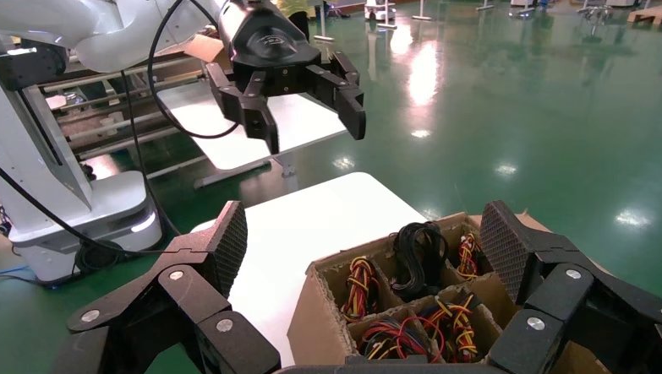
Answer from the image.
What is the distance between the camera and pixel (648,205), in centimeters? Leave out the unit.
193.5
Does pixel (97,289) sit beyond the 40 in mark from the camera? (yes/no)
yes
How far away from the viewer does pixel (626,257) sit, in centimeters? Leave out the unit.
165.4
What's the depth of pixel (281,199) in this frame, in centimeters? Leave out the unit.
111.9
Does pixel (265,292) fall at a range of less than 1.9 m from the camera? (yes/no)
yes
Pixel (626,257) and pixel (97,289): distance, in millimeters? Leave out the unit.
2452
